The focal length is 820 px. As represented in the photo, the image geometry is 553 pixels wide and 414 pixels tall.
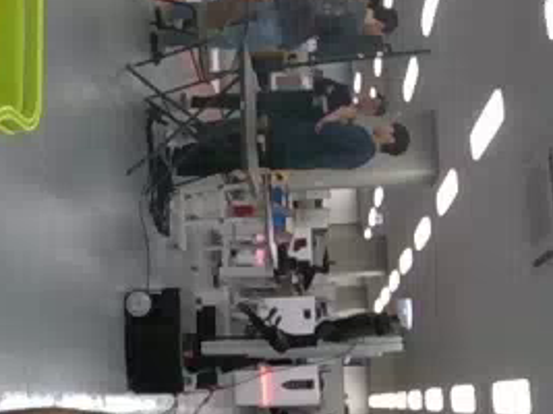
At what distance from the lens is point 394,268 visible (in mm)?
8647

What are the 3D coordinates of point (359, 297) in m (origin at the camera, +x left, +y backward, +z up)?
(-0.852, -8.717, -0.958)

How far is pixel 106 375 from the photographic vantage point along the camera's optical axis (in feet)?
13.39

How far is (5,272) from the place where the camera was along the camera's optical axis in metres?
2.82

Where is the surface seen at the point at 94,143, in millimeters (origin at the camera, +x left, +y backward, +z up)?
(945, -4172, 326)

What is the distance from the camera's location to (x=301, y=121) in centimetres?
585.1

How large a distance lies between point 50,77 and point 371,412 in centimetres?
590.8

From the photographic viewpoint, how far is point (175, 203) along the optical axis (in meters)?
6.21

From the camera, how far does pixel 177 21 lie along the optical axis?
580.5 centimetres

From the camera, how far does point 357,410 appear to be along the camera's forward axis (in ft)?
27.57

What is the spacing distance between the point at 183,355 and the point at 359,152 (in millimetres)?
1932

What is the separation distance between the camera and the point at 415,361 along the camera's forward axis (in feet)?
27.94

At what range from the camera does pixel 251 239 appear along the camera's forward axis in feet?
25.22

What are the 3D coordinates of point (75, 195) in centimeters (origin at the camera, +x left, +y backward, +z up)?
(94.3, -376.2, 5.3)
